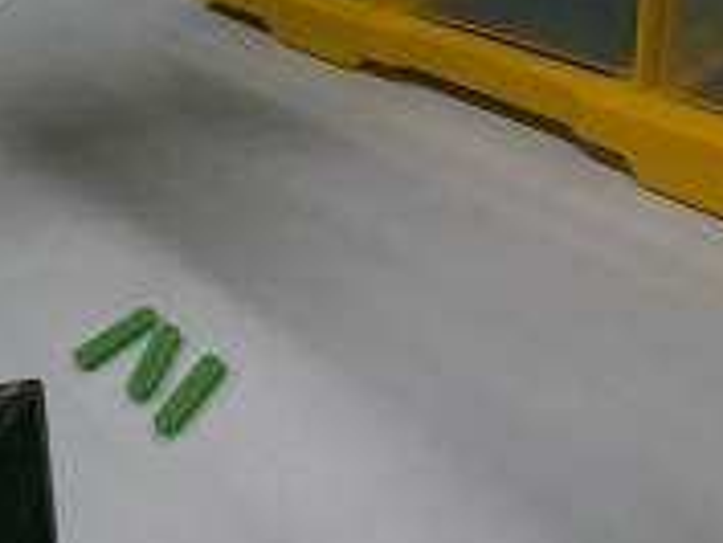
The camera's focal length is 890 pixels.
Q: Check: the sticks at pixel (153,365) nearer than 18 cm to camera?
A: No.
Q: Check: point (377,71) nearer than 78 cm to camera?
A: Yes.
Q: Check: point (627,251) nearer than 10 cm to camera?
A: No.
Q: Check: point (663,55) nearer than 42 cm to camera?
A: Yes.
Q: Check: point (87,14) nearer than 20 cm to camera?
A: No.
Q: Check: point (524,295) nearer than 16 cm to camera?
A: No.
